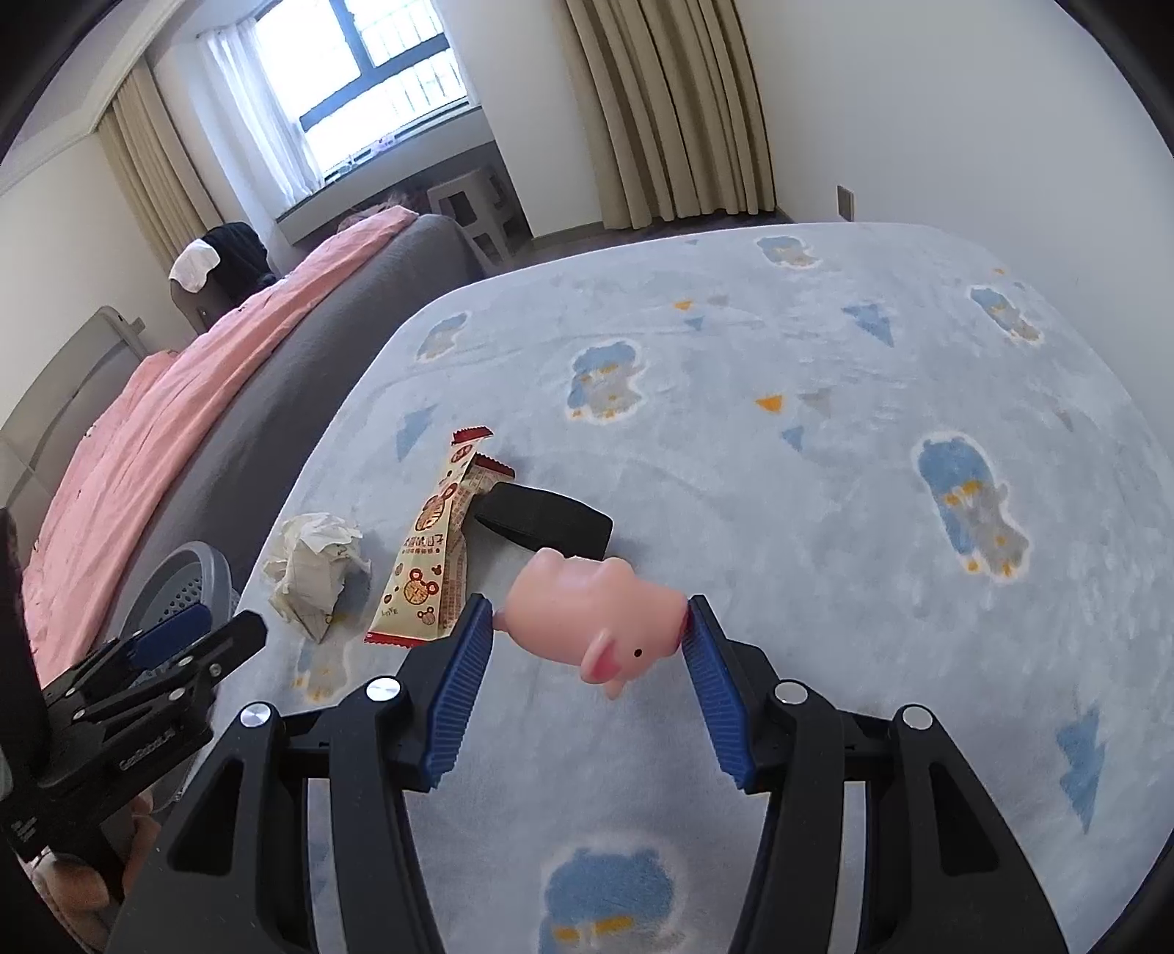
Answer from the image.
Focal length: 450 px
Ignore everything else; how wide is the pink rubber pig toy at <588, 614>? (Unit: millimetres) roughly 29 mm
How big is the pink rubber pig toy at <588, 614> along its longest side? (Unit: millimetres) roughly 43 mm
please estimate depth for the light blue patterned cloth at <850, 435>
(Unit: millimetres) roughly 202 mm
